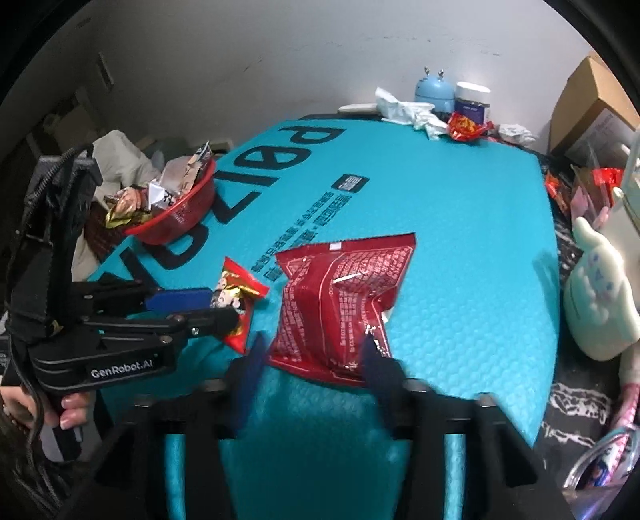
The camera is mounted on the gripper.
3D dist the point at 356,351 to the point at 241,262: 16.9 centimeters
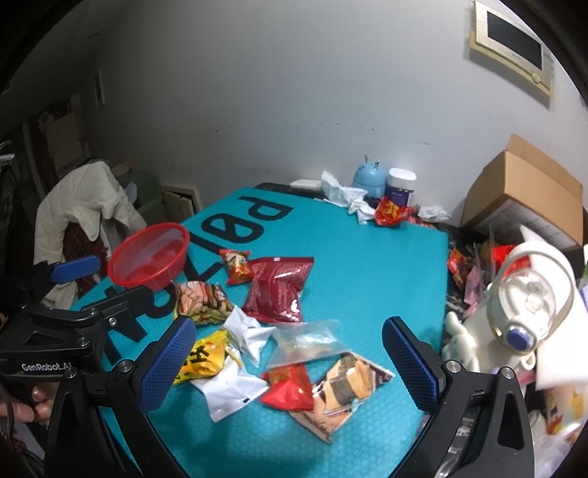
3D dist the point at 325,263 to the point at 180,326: 31.7 centimeters
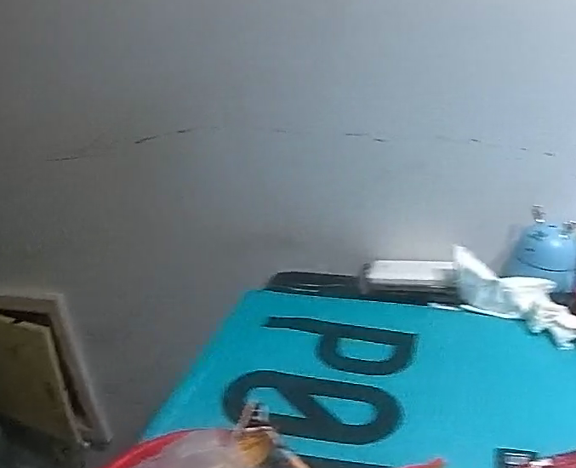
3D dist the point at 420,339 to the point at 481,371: 8.1 centimeters
